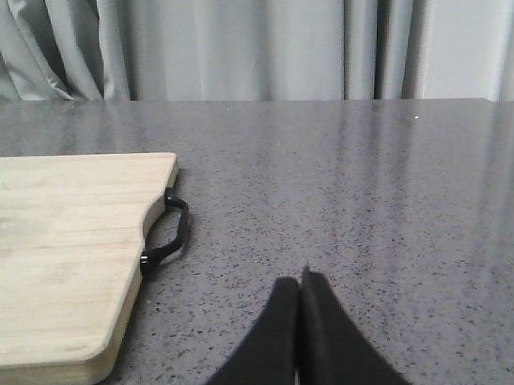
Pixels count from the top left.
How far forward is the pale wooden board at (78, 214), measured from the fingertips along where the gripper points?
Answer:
Roughly 0.200 m ahead of the tips.
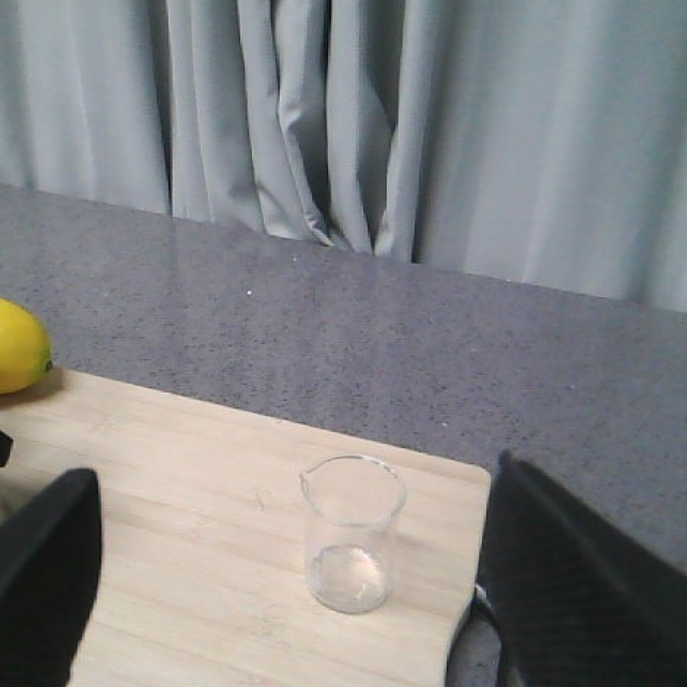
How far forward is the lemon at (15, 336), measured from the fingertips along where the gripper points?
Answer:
Roughly 0.330 m ahead of the tips.
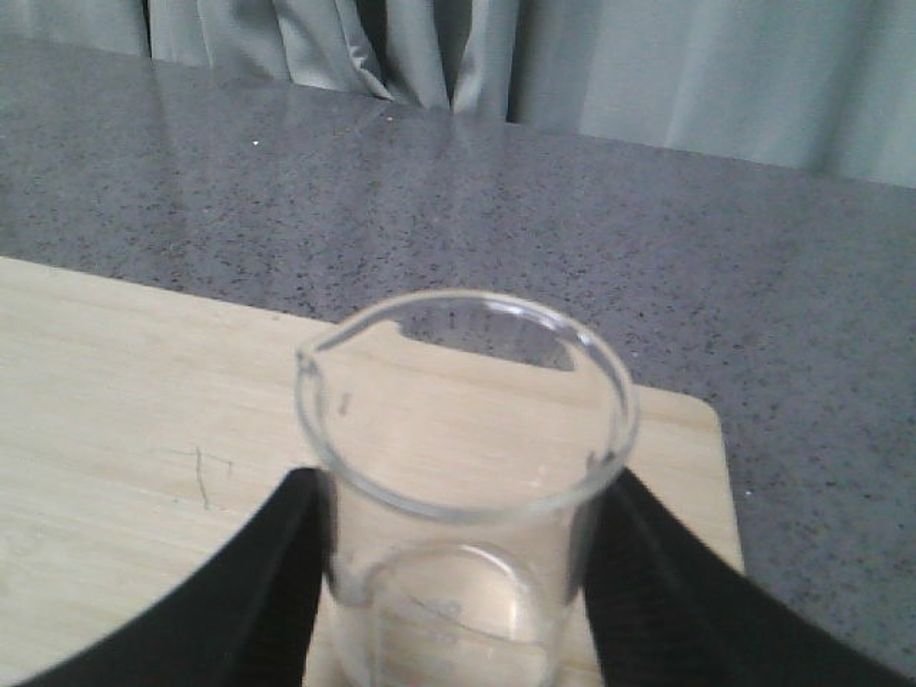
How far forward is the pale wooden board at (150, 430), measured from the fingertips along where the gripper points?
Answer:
Roughly 0.054 m ahead of the tips.
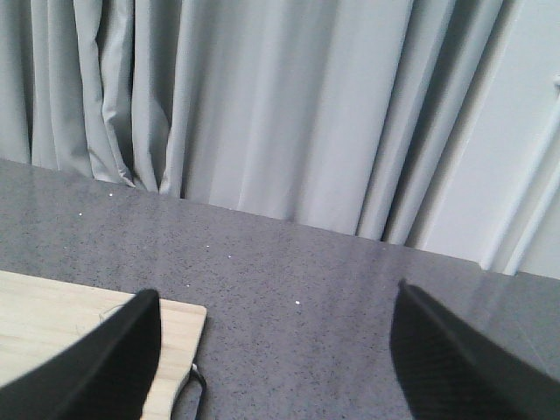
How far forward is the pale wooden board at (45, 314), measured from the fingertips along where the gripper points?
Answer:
Roughly 0.296 m ahead of the tips.
